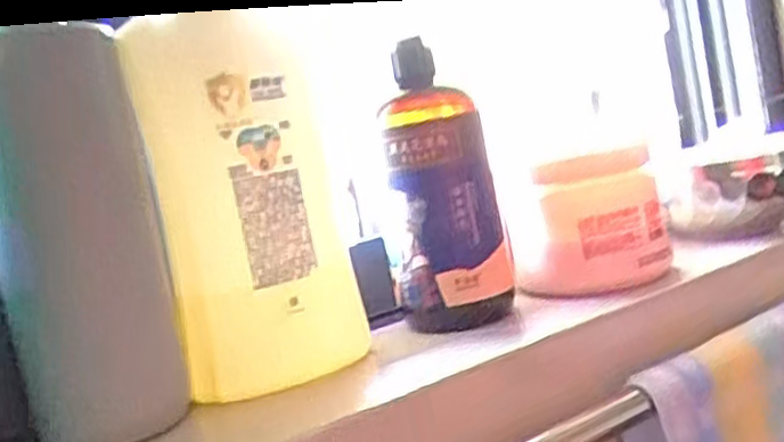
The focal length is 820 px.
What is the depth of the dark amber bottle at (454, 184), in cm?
47.8
